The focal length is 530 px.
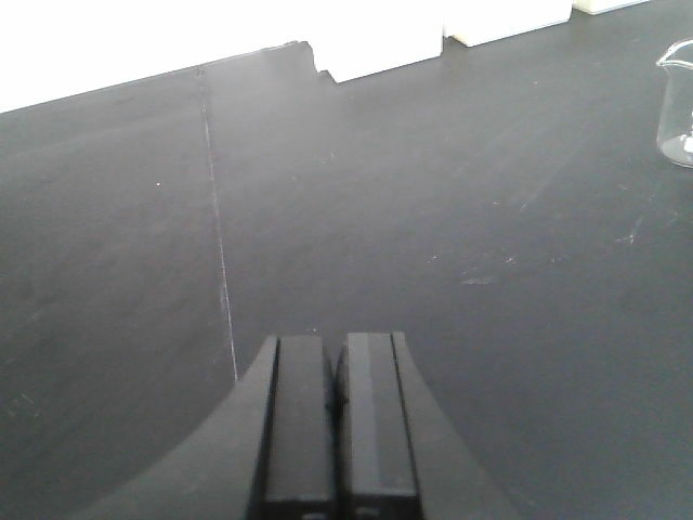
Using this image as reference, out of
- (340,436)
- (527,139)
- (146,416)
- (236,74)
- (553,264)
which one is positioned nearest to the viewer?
(340,436)

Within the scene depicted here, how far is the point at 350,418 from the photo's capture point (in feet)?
0.284

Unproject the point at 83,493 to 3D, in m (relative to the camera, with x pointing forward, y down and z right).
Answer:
(0.253, 0.121, -0.118)

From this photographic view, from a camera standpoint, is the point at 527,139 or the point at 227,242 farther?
the point at 527,139

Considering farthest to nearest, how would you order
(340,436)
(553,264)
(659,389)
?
(553,264), (659,389), (340,436)

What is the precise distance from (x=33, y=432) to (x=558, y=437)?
26.3cm

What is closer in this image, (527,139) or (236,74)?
(527,139)

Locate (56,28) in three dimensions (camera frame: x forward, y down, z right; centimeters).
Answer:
(69.3, -26.7, -35.7)

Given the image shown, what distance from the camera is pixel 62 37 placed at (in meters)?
0.699

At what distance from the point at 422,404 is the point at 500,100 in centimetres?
46.5

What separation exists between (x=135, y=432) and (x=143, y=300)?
0.105 m

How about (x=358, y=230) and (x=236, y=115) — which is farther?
(x=236, y=115)

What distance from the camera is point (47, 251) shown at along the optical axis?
0.428m

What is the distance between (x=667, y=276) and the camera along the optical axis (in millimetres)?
299

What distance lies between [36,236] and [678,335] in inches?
18.13

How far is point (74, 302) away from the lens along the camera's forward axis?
1.210 feet

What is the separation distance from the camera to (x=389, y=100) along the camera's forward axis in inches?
21.45

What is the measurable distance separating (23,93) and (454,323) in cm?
68.7

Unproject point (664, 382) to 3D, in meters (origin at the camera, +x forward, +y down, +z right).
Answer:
(0.249, 0.068, 0.153)

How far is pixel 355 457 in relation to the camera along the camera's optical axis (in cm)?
7.7

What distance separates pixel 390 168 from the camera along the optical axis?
0.441m

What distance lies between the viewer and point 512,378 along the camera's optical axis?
0.264 m

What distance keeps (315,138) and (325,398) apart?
43.2 centimetres
